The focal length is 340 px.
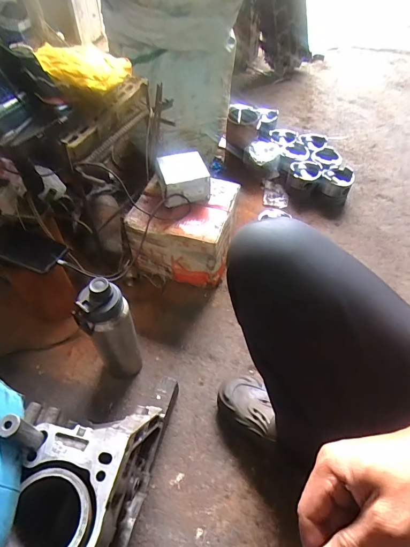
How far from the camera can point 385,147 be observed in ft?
4.049

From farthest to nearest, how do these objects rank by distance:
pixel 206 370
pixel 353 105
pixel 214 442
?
1. pixel 353 105
2. pixel 206 370
3. pixel 214 442

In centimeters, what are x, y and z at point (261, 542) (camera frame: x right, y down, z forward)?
(9.1, 43.4, 54.9)

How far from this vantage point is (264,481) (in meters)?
0.602

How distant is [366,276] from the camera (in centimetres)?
36.5

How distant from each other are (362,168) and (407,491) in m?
1.159

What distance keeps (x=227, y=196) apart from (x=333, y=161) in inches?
17.37

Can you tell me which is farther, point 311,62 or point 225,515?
point 311,62

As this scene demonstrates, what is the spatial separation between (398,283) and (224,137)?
0.744 metres

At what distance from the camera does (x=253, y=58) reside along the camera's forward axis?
1.707 meters

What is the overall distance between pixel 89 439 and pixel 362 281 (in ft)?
1.148

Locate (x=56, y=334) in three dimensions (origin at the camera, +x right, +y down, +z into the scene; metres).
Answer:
(-0.330, 0.135, 0.758)

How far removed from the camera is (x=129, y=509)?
488 millimetres

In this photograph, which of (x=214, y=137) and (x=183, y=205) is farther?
(x=214, y=137)

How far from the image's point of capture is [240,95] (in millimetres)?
1493

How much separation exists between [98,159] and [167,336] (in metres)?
0.763

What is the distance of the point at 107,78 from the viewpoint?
68.0 centimetres

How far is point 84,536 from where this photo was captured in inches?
13.20

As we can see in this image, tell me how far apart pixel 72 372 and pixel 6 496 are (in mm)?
404

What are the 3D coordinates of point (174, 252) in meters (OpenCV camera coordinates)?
(-0.070, -0.048, 0.778)

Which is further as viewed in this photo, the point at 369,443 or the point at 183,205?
the point at 183,205

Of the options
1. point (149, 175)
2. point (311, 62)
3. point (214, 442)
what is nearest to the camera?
point (214, 442)

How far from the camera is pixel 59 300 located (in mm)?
737
